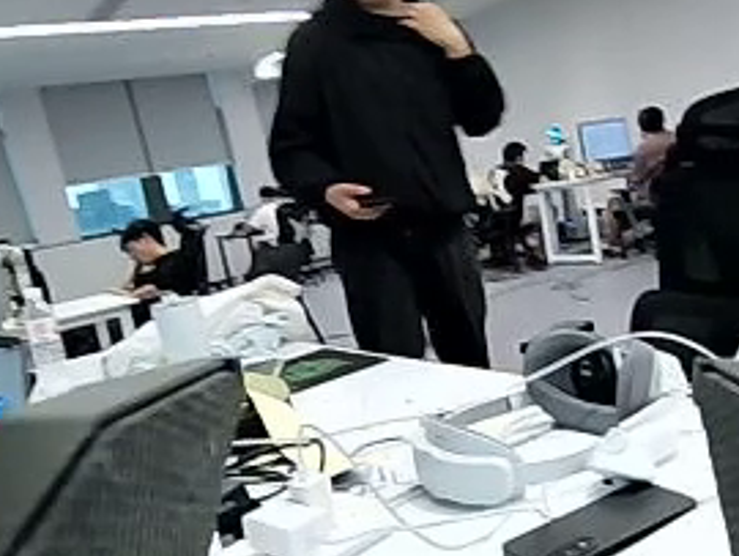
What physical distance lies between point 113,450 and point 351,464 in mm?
908

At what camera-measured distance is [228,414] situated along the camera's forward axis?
9.5 centimetres

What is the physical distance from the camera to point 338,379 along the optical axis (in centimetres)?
138.3

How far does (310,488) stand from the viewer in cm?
72.9

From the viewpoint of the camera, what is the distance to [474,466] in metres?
0.766

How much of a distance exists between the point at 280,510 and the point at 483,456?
19.5 centimetres

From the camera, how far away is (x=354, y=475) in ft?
3.069

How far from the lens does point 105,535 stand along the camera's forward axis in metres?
0.071

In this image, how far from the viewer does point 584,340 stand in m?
0.914

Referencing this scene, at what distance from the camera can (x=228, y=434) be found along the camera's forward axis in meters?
0.095

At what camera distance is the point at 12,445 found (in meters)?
0.072

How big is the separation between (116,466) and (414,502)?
0.773 m

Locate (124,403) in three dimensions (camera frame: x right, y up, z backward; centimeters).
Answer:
(-2.2, -1.2, -7.8)

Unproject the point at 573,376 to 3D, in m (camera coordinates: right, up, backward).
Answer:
(0.235, -0.114, -0.926)

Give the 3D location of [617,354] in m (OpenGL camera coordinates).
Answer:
(0.265, -0.082, -0.858)
